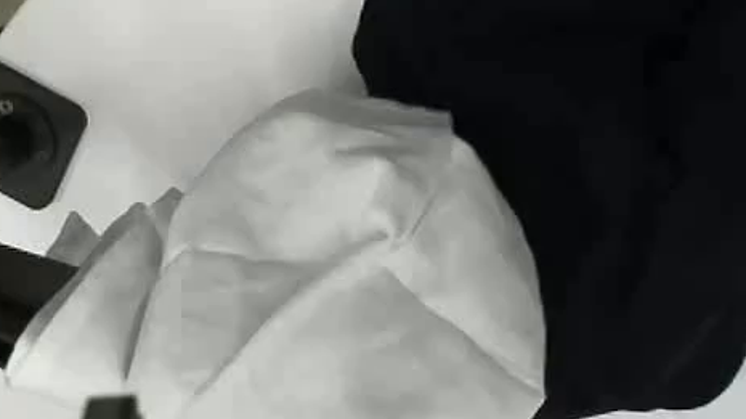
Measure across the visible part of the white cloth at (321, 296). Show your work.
Real size ≈ 21.0 cm
Endpoints: (121, 218), (541, 383)
Size in the image = √((541 − 121)² + (383 − 218)²) = 451 px
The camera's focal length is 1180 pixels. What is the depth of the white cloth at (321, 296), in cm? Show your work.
Depth = focal length × real size / size in the image = 1180 × 21.0 / 451 = 54.9 cm
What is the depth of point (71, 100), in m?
0.755
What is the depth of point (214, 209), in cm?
56.6
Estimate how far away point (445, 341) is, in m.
0.525
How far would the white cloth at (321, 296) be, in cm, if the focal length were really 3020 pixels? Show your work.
Depth = focal length × real size / size in the image = 3020 × 21.0 / 451 = 140.6 cm
